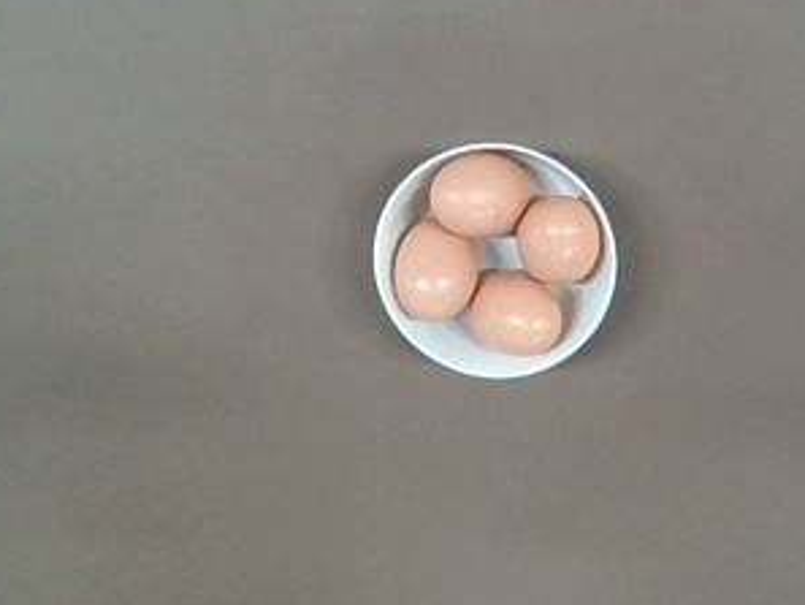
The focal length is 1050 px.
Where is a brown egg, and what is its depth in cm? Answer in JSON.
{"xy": [478, 188], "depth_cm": 50.3}
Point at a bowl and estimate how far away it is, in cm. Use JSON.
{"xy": [453, 345], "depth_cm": 54.0}
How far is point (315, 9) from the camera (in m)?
0.528
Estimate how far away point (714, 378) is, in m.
0.578
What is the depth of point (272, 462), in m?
0.612
